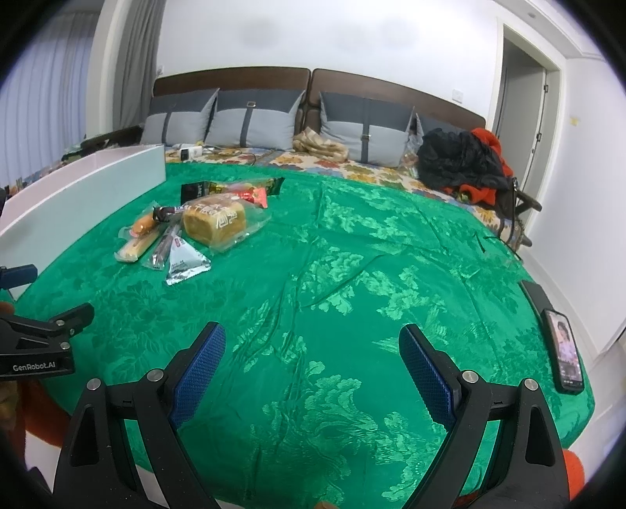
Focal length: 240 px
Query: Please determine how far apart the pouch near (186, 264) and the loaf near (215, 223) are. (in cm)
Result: My estimate is 6.6 cm.
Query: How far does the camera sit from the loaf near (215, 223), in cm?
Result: Its depth is about 29.2 cm.
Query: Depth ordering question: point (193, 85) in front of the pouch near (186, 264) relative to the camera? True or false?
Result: False.
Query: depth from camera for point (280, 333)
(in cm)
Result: Depth: 22.2 cm.
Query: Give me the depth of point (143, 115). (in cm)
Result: 137.7 cm or so.
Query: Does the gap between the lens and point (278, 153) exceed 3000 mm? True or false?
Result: False.
